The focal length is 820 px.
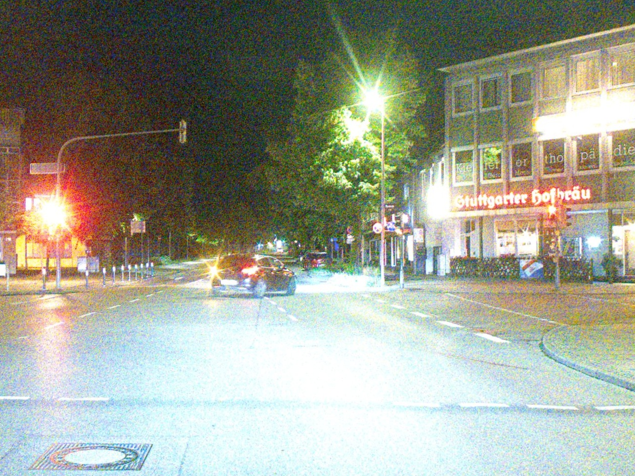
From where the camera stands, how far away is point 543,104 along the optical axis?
37762 millimetres

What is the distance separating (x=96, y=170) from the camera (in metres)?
57.7

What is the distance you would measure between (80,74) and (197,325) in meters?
47.2

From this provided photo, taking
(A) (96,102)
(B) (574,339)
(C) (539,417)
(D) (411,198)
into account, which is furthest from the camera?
(A) (96,102)

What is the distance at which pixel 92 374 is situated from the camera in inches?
393

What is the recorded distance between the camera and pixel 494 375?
10.5 meters

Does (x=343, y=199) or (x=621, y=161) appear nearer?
(x=621, y=161)

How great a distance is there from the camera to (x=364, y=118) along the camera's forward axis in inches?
1597

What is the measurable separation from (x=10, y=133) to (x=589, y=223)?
35182 mm

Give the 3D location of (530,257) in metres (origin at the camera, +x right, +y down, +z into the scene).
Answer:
(10.39, 0.91, 40.68)

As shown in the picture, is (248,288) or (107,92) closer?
(248,288)

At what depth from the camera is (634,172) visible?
114 ft

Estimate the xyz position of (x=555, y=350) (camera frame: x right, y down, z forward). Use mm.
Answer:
(3642, 1643, 12757)

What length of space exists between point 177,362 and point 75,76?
2056 inches

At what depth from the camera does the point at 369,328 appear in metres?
16.9

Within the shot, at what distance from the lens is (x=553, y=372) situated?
11.0 m

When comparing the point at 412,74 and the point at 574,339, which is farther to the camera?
the point at 412,74

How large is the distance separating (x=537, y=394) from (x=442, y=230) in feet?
133

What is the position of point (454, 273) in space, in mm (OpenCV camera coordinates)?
(6760, 1685, 41108)

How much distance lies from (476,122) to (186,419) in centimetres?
3461

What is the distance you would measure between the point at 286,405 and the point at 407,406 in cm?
122

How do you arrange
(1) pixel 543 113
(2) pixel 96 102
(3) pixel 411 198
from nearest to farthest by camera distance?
(1) pixel 543 113 → (3) pixel 411 198 → (2) pixel 96 102

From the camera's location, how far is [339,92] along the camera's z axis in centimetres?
4266
